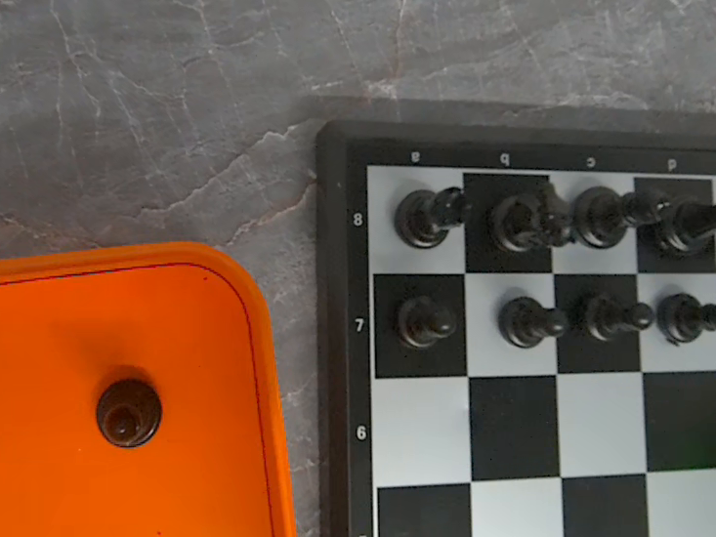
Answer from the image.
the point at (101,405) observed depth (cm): 19
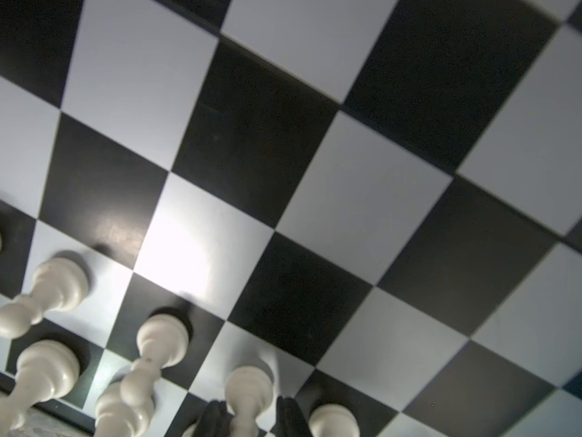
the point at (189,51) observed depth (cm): 7
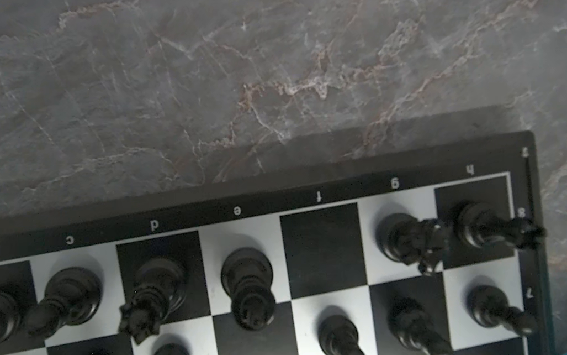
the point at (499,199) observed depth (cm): 16
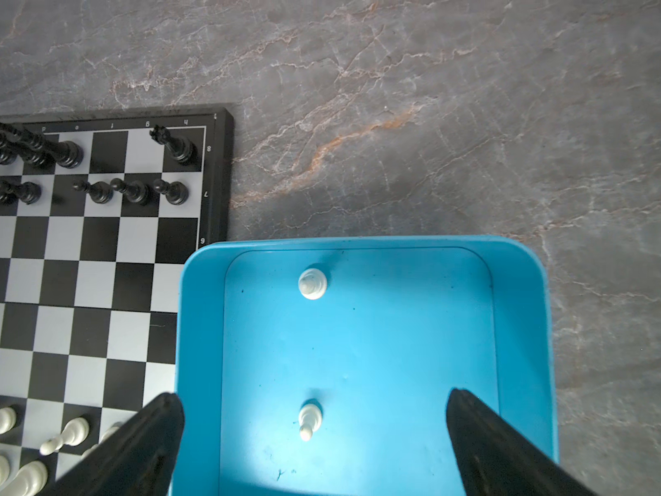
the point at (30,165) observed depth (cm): 21
